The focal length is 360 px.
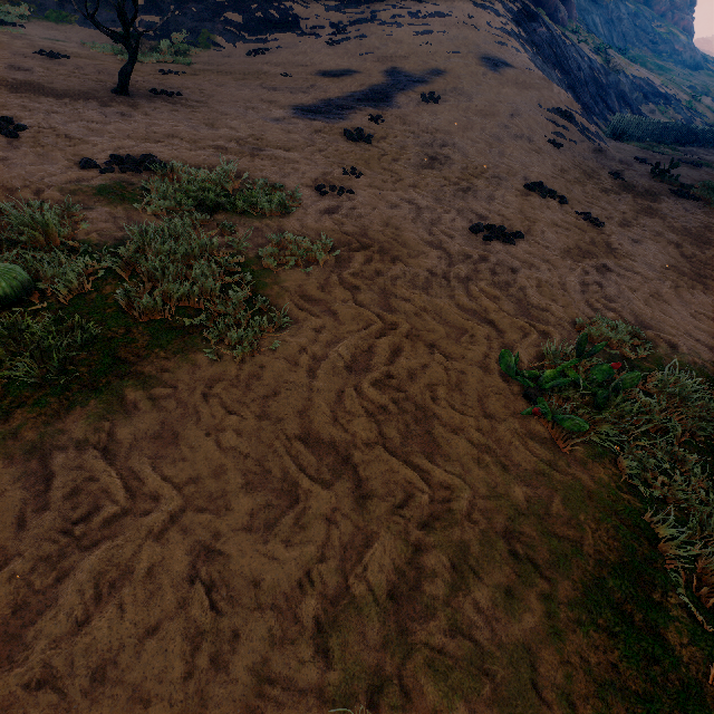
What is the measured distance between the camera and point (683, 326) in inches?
149

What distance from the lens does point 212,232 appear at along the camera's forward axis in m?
3.43

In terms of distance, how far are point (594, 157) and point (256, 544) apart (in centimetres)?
1345

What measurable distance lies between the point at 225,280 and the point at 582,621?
2978 millimetres

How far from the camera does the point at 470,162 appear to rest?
24.2 ft

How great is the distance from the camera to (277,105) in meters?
8.68

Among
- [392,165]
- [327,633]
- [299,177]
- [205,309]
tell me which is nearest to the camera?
[327,633]

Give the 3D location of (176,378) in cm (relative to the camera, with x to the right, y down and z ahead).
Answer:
(-107, 13, 211)

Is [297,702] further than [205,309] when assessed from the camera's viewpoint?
No

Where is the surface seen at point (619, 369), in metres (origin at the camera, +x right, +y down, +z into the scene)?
(2.16, 0.11, 2.94)

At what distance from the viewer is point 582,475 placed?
2.07 metres

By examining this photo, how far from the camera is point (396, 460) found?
6.28 feet

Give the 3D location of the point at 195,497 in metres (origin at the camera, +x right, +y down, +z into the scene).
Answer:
(-0.73, 0.64, 1.62)

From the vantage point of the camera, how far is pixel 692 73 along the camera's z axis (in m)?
42.6

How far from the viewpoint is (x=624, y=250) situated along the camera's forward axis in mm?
5309

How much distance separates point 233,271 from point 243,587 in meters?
2.41

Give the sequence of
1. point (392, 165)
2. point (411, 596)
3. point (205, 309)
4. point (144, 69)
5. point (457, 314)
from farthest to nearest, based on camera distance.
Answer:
point (144, 69)
point (392, 165)
point (457, 314)
point (205, 309)
point (411, 596)

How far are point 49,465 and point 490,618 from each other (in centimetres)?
204

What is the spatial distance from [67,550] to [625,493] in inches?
107

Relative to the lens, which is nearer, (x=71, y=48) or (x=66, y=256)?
(x=66, y=256)

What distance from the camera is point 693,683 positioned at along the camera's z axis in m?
1.40

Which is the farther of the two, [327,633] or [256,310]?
[256,310]

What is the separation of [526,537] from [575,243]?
15.7 ft
